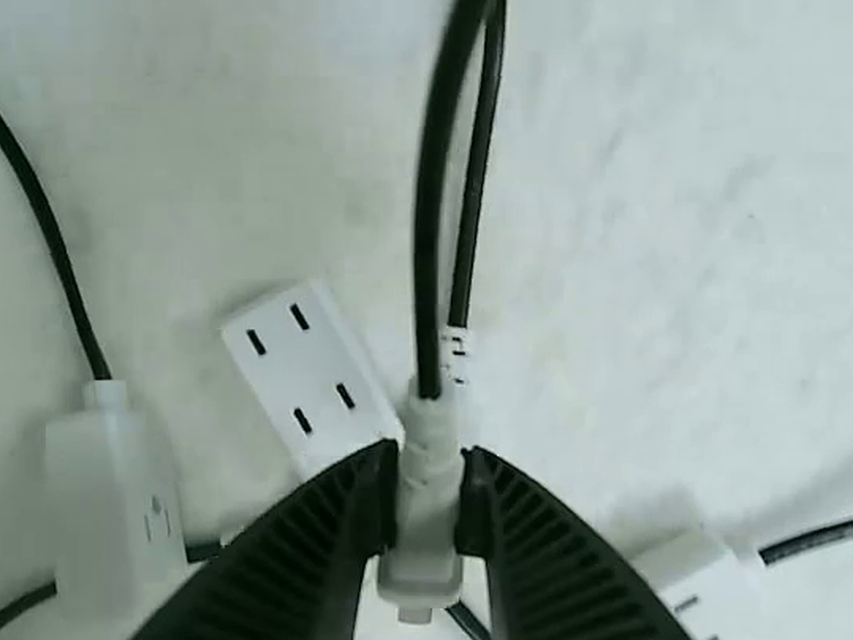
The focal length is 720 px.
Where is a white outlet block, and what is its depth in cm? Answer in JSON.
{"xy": [301, 379], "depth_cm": 19.6}
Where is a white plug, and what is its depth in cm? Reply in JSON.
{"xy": [418, 558], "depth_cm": 12.3}
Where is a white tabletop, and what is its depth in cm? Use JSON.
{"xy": [731, 238], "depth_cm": 20.0}
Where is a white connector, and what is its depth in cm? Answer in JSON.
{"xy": [698, 579], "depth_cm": 18.8}
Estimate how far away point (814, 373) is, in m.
0.203
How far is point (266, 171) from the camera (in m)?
0.194
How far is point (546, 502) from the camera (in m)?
0.115
